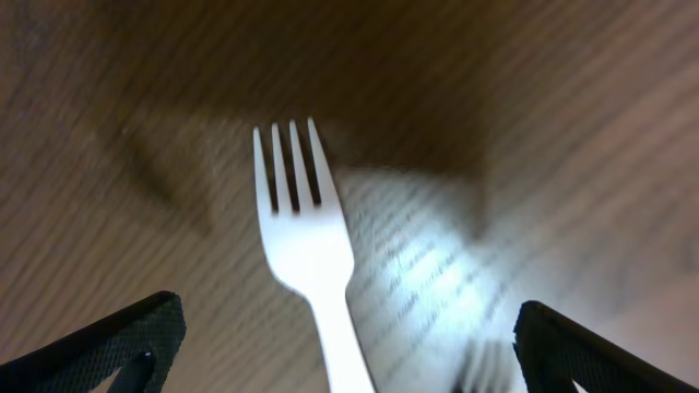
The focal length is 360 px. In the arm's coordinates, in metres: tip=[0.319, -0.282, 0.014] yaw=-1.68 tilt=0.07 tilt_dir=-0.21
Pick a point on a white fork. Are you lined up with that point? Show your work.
White fork: at (307, 246)
Going straight down, the gripper lands at: (345, 274)
Offset right in the image ≈ -0.012 m
Offset up in the image ≈ 0.011 m
Image right, in the arm's axes = (cos(yaw), sin(yaw)) = (cos(-1.68), sin(-1.68)) = (-0.109, -0.994)
Image up, in the arm's axes = (-sin(yaw), cos(yaw)) = (0.994, -0.109)
Move = offset right × image right + offset up × image up = -0.012 × (-0.109, -0.994) + 0.011 × (0.994, -0.109) = (0.012, 0.011) m
Target = tip + move = (0.319, -0.282) + (0.012, 0.011) = (0.331, -0.271) m
Distance to move = √(0.012² + 0.011²) = 0.016 m
Lined up (within 0.02 m)? 0.016 < 0.02, so yes
